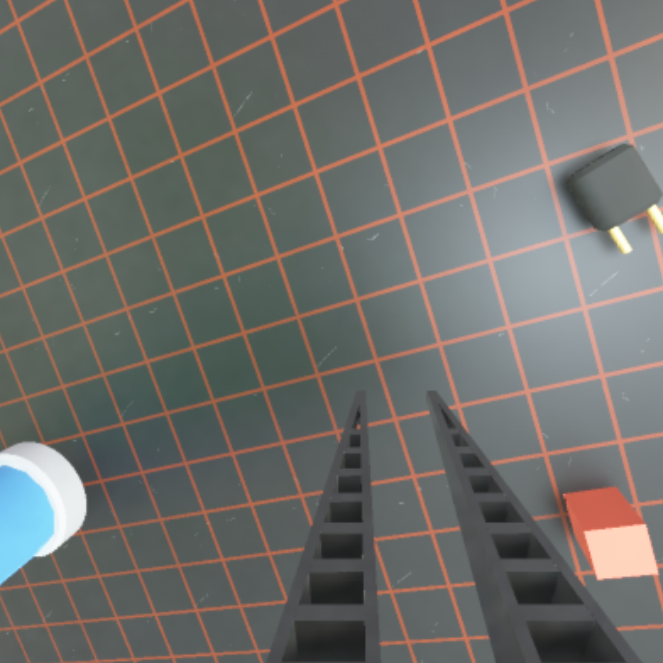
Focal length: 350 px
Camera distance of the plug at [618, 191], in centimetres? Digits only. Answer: 15.7
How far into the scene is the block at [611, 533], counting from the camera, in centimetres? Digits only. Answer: 19.1
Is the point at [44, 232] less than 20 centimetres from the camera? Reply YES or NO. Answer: NO
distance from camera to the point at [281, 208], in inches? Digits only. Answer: 8.5
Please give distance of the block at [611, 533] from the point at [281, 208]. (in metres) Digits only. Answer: 0.257
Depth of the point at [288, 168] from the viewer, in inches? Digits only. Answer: 8.2
